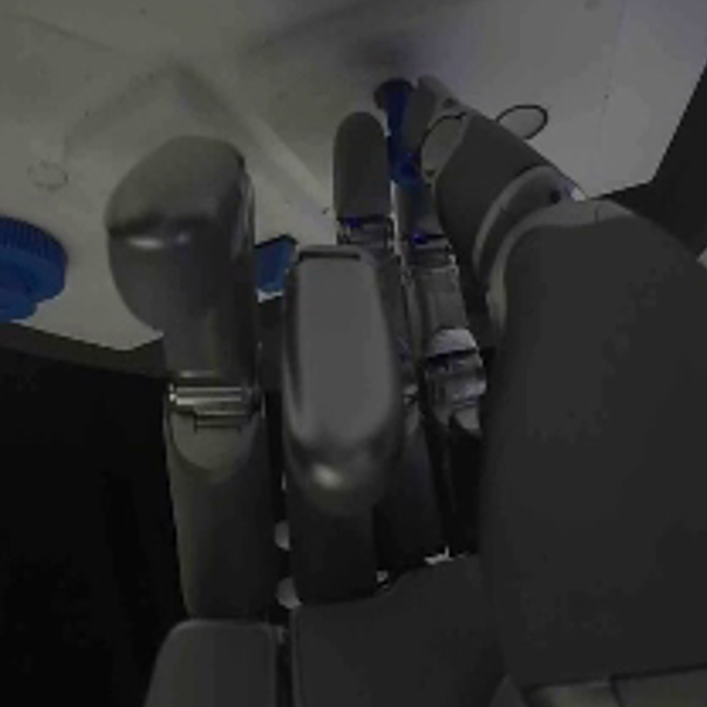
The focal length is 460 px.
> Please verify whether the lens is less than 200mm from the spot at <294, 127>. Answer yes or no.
yes
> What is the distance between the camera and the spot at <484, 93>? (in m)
roughly 0.133m
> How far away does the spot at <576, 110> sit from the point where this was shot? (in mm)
roughly 144mm
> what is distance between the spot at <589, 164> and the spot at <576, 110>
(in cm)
roughly 5.4cm
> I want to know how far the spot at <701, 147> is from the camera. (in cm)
roughly 18.6cm
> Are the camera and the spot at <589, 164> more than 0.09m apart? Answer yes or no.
yes
